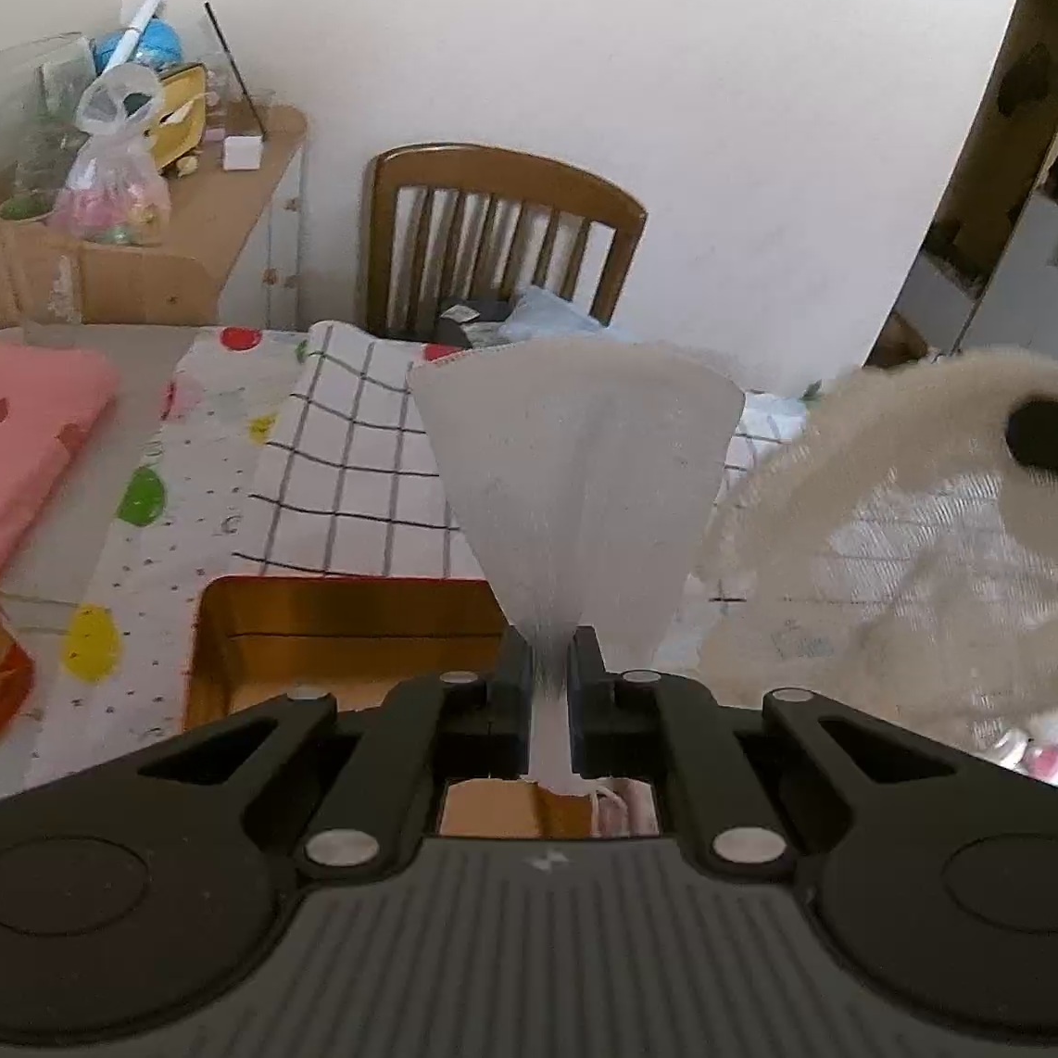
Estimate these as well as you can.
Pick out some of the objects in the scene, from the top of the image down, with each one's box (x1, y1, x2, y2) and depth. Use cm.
- blue ball: [94, 18, 183, 72]; 75.7 cm
- clear plastic container: [201, 52, 237, 143]; 84.6 cm
- clear plastic bag: [47, 63, 170, 246]; 55.2 cm
- small white box: [222, 135, 263, 170]; 80.3 cm
- wooden chair: [366, 144, 646, 339]; 113.9 cm
- white cabinet: [216, 150, 303, 331]; 82.1 cm
- white cabinet: [895, 252, 974, 352]; 269.8 cm
- brown cardboard box: [185, 576, 593, 838]; 34.9 cm

